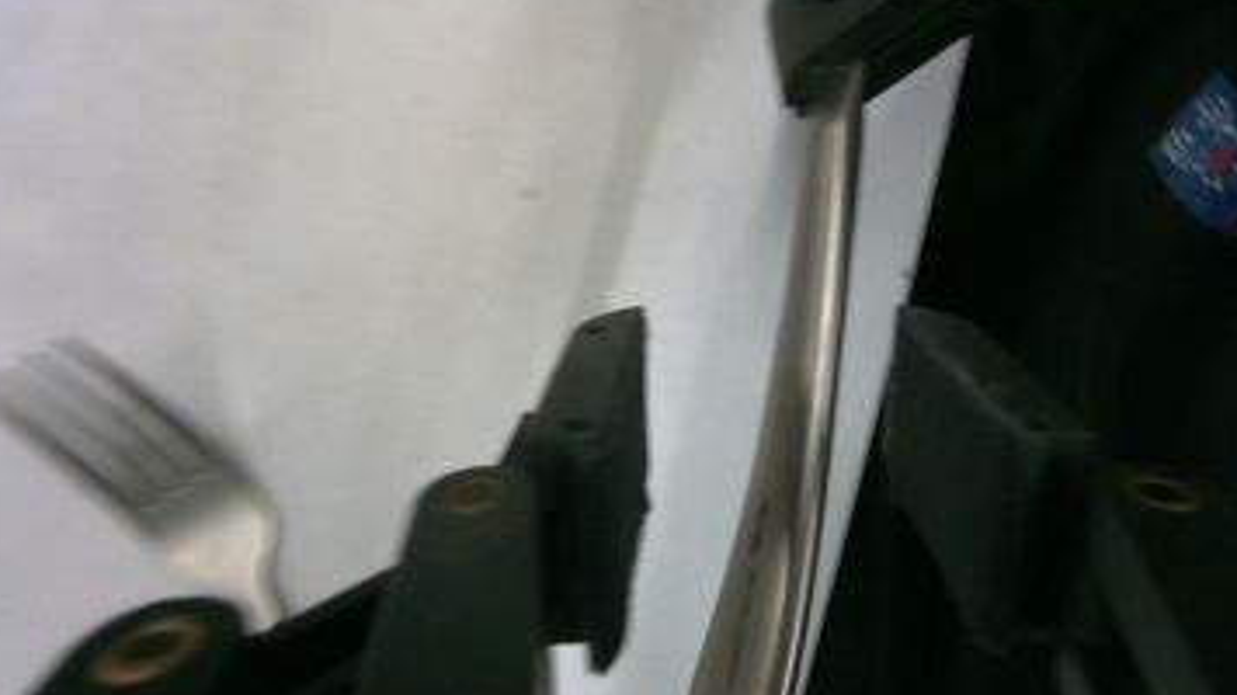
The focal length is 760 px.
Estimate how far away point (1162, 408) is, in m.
0.221
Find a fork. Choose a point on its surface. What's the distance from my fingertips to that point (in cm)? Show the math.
Where the fingertips would meet: at (777, 360), depth ≈ 11.2 cm
Fork: at (67, 397), depth ≈ 16.3 cm
Forward = object depth − fingertip depth = 16.3 − 11.2 = 5.1 cm
Right of the fingertips ≈ -15.0 cm
Down from the fingertips ≈ 1.1 cm
Total distance = √(forward² + right² + down²) = √(5.1² + (-15.0)² + 1.1²) = 15.9 cm
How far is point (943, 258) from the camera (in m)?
0.218
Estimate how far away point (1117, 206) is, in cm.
23.5
